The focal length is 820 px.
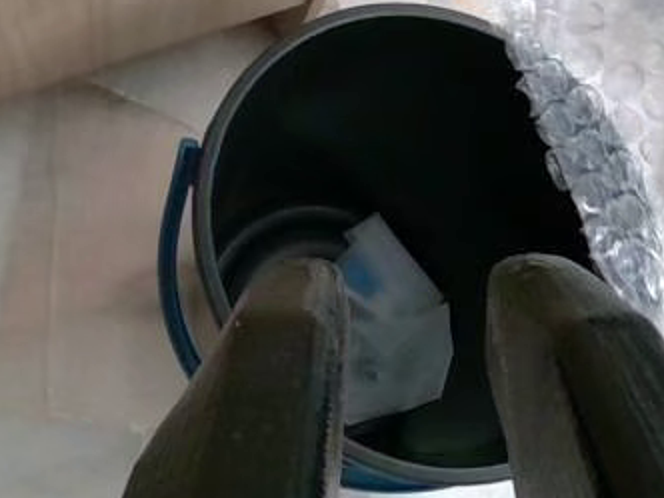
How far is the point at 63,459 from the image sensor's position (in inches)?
25.01

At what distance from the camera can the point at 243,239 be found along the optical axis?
27.66 inches

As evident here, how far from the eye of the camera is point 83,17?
0.552 metres

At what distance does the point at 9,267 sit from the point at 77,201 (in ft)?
0.251

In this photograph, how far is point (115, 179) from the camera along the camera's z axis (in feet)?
2.311

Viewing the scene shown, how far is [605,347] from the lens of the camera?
0.230ft

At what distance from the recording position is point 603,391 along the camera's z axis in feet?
0.219

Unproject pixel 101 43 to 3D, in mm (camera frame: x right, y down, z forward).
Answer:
(-169, -151, 601)

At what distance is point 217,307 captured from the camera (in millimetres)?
412

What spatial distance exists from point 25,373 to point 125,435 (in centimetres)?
9.1

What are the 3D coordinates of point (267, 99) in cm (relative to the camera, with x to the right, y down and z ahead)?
(-3.8, -8.9, 48.9)

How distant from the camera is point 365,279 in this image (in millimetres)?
718

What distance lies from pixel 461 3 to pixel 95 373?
20.56 inches

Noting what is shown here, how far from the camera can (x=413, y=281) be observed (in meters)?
0.724

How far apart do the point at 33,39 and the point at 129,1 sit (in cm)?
6.9

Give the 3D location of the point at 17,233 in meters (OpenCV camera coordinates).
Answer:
(-0.256, -0.012, 0.671)
